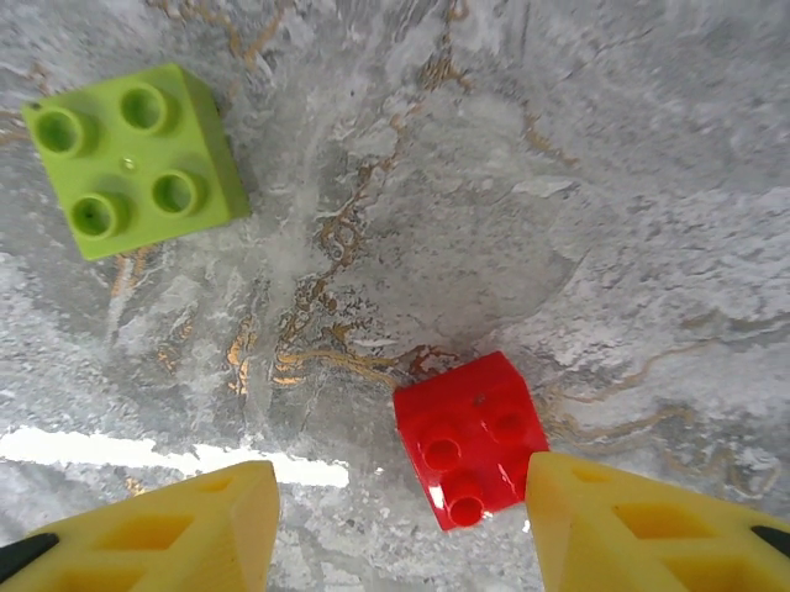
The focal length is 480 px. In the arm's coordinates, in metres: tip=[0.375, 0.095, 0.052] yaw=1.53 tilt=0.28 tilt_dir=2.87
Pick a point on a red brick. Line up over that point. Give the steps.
Red brick: at (473, 438)
Going straight down, the gripper lands at: (395, 430)
Error right in the image ≈ 0.018 m
Error up in the image ≈ -0.001 m
Image right, in the arm's axes = (cos(yaw), sin(yaw)) = (cos(1.53), sin(1.53)) = (0.041, 0.999)
Image up, in the arm's axes = (-sin(yaw), cos(yaw)) = (-0.999, 0.041)
Move = error right · image right + error up · image up = 0.018 · (0.041, 0.999) + (-0.001) · (-0.999, 0.041) = (0.002, 0.018) m
Target = tip + move = (0.375, 0.095) + (0.002, 0.018) = (0.377, 0.113) m
Distance to move = √(0.002² + 0.018²) = 0.018 m
Lined up to begin with (within 0.02 m)? 0.018 < 0.02, so yes
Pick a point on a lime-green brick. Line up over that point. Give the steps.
Lime-green brick: at (135, 158)
Going straight down, the gripper lands at: (395, 430)
Error right in the image ≈ -0.051 m
Error up in the image ≈ 0.062 m
Image right, in the arm's axes = (cos(yaw), sin(yaw)) = (cos(1.53), sin(1.53)) = (0.041, 0.999)
Image up, in the arm's axes = (-sin(yaw), cos(yaw)) = (-0.999, 0.041)
Move = error right · image right + error up · image up = -0.051 · (0.041, 0.999) + 0.062 · (-0.999, 0.041) = (-0.064, -0.048) m
Target = tip + move = (0.375, 0.095) + (-0.064, -0.048) = (0.311, 0.047) m
Distance to move = √((-0.064)² + (-0.048)²) = 0.080 m
Lined up to begin with (within 0.02 m)? 0.080 ≥ 0.02, so no
